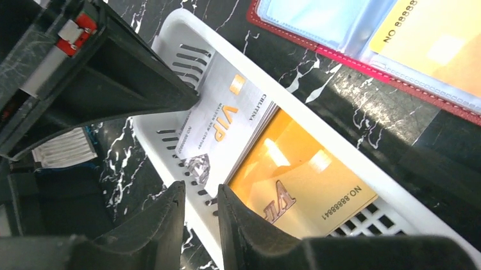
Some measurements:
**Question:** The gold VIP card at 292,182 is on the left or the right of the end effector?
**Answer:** right

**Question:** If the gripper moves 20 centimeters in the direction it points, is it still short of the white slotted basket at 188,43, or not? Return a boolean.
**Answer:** false

